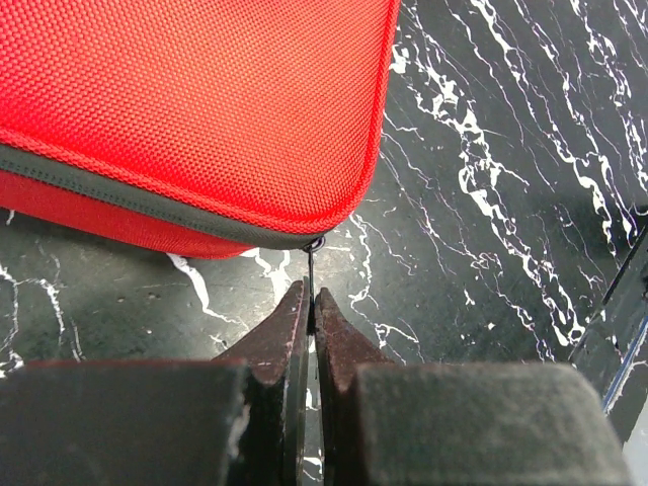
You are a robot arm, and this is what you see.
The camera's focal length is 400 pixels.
The depth of the spot at x=199, y=58 is 12 centimetres.
The medicine kit near x=193, y=101 sits 12 centimetres from the camera.
The distance between the lens and the spot at x=425, y=159 is 31 centimetres.
The offset in depth of the spot at x=380, y=154 relative to the spot at x=37, y=225 is 10 centimetres.
Of the spot at x=384, y=341 and the spot at x=71, y=68, the one farther from the camera is the spot at x=384, y=341.
